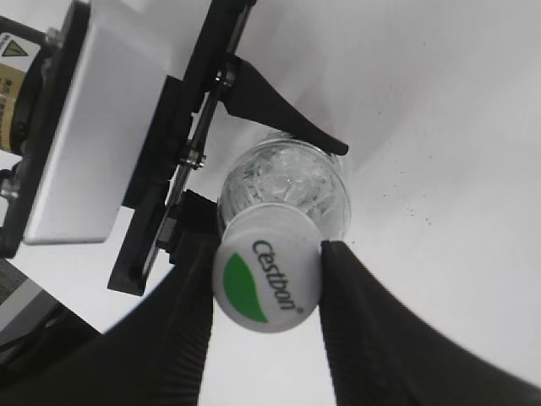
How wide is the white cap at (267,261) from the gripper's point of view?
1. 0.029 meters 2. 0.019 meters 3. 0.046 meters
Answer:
1
